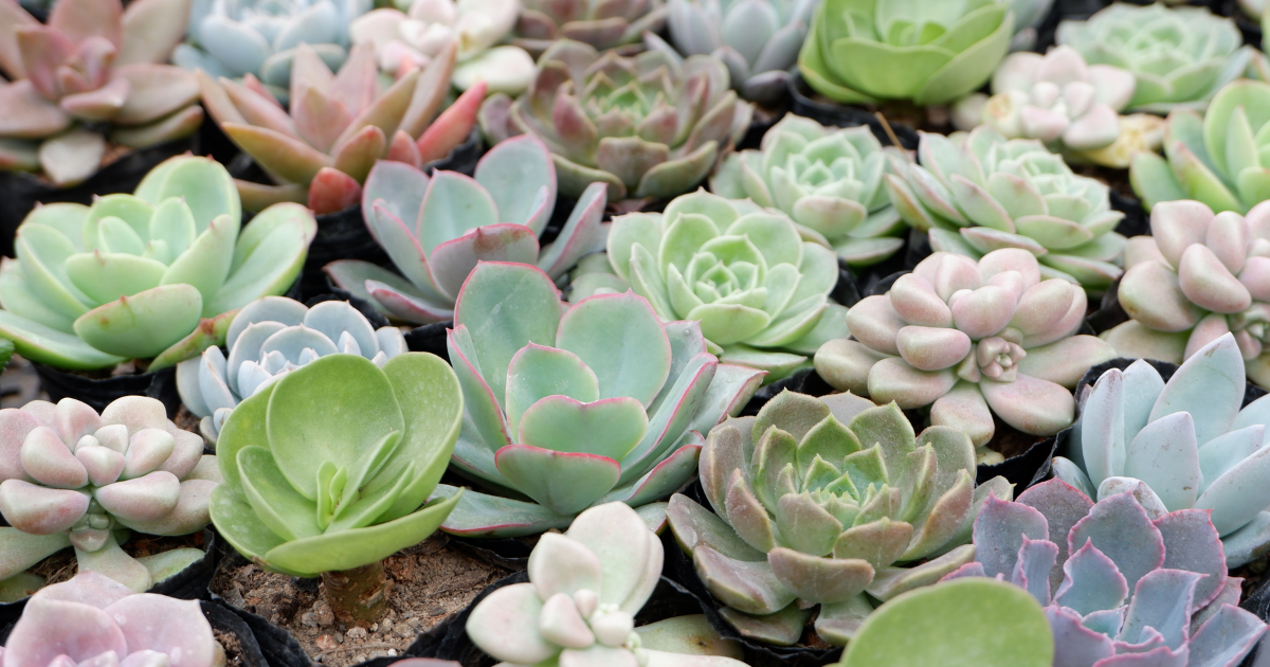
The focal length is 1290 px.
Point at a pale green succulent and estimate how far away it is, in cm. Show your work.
Pixel: (821, 185)
Edges: (732, 152), (903, 223)
Size in pixels = sqrt((903 - 732)^2 + (223 - 152)^2) = 185 px
Physical size: about 5.9 cm
Depth = focal length * physical size / size in pixels = 1290 * 5.9 / 185 = 41.1 cm
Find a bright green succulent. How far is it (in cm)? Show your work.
Pixel: (728, 278)
Edges: (609, 237), (845, 319)
Size in pixels = sqrt((845 - 609)^2 + (319 - 237)^2) = 250 px
Physical size: about 7.2 cm
Depth = focal length * physical size / size in pixels = 1290 * 7.2 / 250 = 37.2 cm
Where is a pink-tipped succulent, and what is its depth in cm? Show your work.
Pixel: (971, 344)
Edges: (826, 344), (1112, 349)
Size in pixels = sqrt((1112 - 826)^2 + (349 - 344)^2) = 286 px
Physical size: about 7.6 cm
Depth = focal length * physical size / size in pixels = 1290 * 7.6 / 286 = 34.3 cm
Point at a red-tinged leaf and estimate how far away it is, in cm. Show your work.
Pixel: (452, 125)
Edges: (423, 163), (485, 85)
Size in pixels = sqrt((485 - 423)^2 + (163 - 85)^2) = 100 px
Physical size: about 3.3 cm
Depth = focal length * physical size / size in pixels = 1290 * 3.3 / 100 = 42.6 cm
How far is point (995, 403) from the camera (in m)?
0.341
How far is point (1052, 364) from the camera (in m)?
0.351
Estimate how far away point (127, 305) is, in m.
0.342
